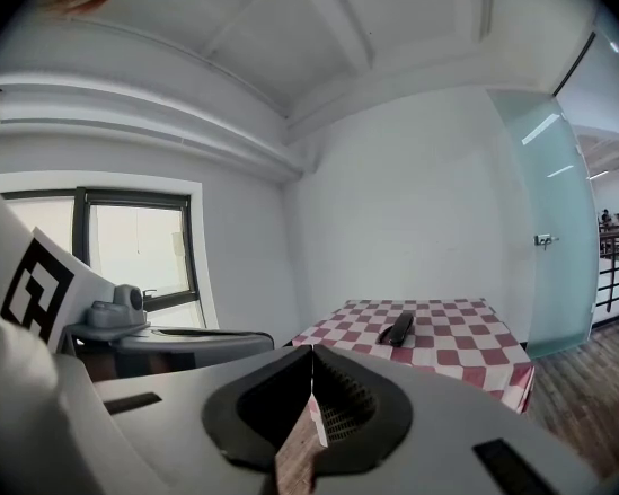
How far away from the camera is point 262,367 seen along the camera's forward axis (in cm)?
6.7

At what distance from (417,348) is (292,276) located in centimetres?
167.0

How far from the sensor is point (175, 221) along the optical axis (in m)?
1.28

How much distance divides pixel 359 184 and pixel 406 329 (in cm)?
138.8

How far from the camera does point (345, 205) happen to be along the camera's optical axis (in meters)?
1.64

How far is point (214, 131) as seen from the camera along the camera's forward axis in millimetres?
1033

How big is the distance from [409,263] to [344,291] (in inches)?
27.10

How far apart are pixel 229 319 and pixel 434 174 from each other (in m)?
2.09

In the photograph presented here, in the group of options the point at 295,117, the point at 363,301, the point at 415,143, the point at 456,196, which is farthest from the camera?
the point at 295,117

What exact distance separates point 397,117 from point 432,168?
23.95 inches

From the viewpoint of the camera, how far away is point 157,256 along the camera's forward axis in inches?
44.22

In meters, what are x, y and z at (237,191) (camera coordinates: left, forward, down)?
(0.675, 1.506, -0.535)

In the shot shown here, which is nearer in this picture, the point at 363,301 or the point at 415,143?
the point at 363,301

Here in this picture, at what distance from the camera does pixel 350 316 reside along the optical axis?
82.1 cm

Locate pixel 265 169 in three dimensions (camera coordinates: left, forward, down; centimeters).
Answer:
(44.6, 164.5, -79.6)

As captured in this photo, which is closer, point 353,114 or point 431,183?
point 431,183

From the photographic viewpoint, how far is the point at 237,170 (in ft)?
5.00

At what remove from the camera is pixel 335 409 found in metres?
0.07

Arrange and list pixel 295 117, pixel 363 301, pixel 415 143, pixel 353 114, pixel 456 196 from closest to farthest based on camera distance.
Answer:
1. pixel 363 301
2. pixel 456 196
3. pixel 415 143
4. pixel 353 114
5. pixel 295 117

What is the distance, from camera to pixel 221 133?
3.536 ft

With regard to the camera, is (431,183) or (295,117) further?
(295,117)

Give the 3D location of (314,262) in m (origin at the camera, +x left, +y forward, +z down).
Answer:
(-0.049, 1.860, 0.161)

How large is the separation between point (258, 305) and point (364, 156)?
1.75 meters
